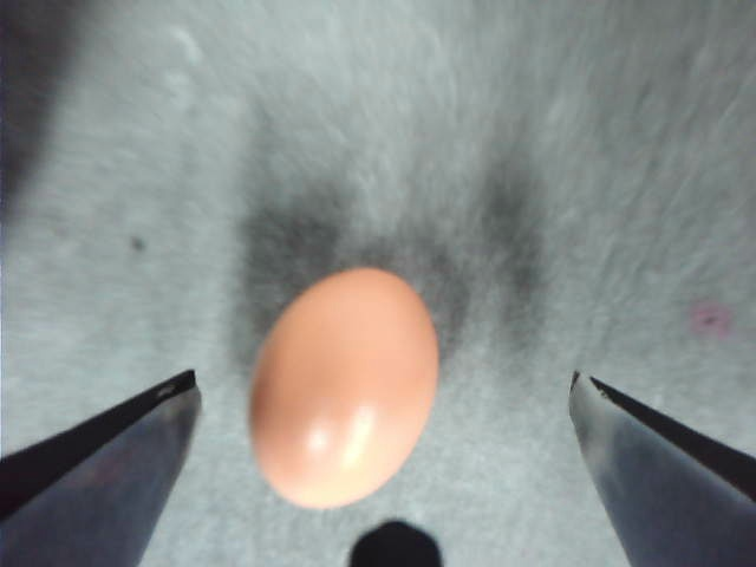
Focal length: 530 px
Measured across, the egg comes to 4.3 centimeters.
